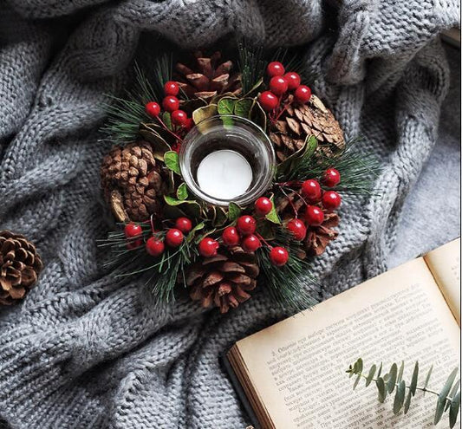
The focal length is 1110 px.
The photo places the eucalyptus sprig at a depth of 0.781 metres.
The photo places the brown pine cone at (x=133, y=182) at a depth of 0.755 metres.
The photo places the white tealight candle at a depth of 0.777 metres.
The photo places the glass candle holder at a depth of 0.783 metres.
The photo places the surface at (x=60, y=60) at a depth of 0.815 metres.
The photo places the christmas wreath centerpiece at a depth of 0.776 metres.
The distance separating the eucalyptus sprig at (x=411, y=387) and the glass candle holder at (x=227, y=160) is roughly 0.206 metres.
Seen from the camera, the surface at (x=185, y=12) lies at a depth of 0.767 metres.
